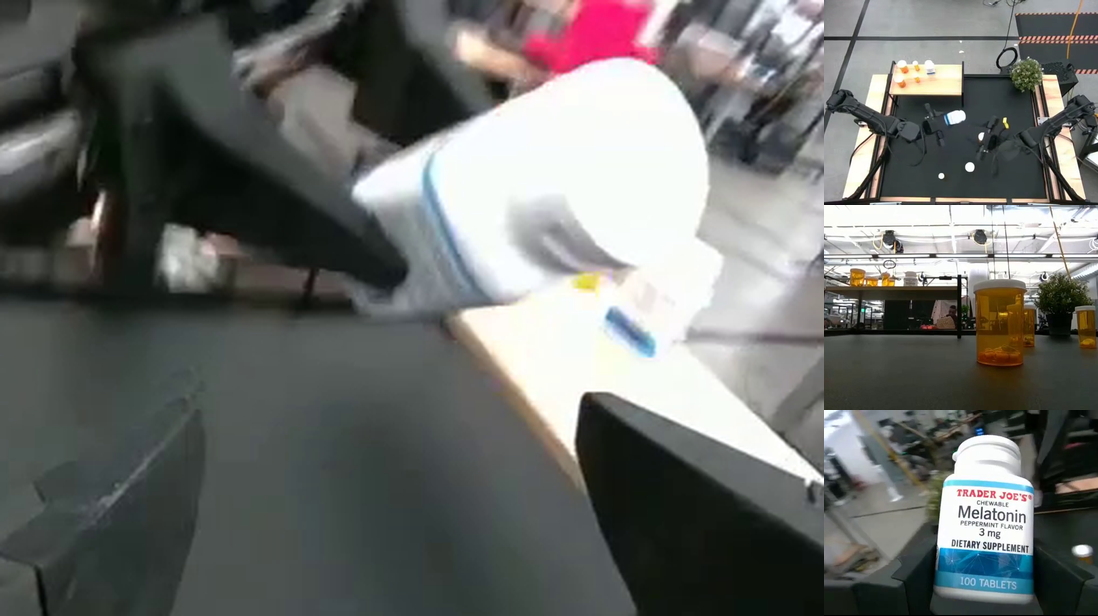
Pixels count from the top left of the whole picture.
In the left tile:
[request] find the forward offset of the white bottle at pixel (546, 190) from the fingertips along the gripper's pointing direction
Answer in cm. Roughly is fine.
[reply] Approx. 4 cm.
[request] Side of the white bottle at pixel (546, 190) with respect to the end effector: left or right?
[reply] Right.
